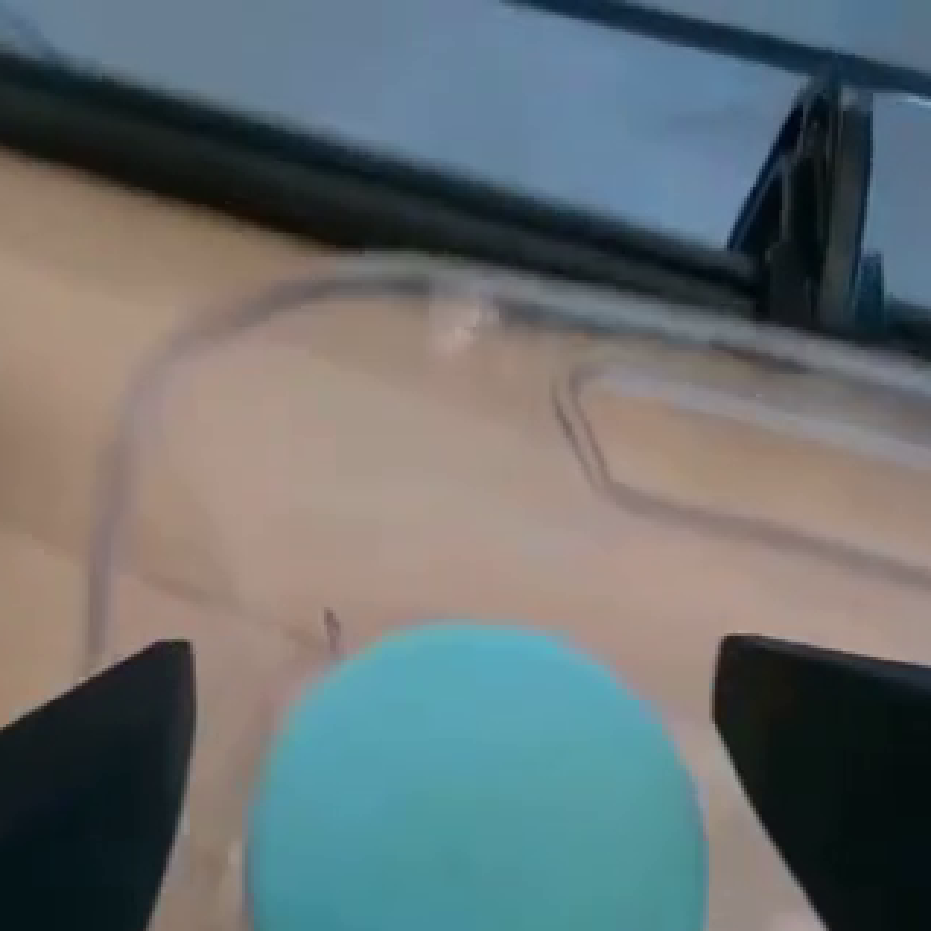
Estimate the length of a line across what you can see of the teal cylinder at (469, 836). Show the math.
Physical size ≈ 4.4 cm
Endpoints: (246, 836), (704, 836)
Size in pixels = 704 − 246 = 458 px
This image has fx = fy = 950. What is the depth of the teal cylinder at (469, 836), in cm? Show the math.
Depth = focal length × physical size / size in pixels = 950 × 4.4 / 458 = 9.1 cm
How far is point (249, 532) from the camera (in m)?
0.21
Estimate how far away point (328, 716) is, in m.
0.10
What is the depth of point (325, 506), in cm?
21.7
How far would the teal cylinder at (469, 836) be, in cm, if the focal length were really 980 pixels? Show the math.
Depth = focal length × physical size / size in pixels = 980 × 4.4 / 458 = 9.4 cm
